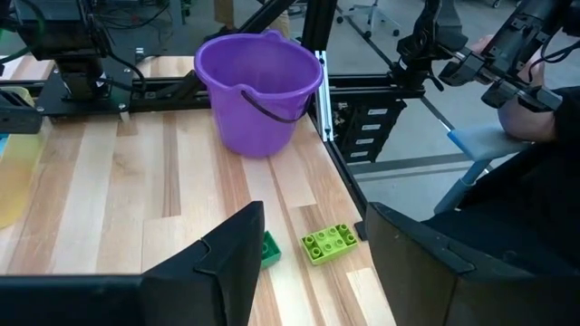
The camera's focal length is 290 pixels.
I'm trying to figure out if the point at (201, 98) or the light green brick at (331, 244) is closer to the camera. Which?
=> light green brick at (331, 244)
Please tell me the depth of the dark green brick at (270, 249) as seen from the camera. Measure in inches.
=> 13
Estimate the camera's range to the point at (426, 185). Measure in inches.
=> 65
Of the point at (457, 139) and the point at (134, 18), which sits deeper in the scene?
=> point at (134, 18)
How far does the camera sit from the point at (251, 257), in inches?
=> 3
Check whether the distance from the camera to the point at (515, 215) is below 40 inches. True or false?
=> True
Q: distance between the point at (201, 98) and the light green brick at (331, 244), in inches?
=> 13
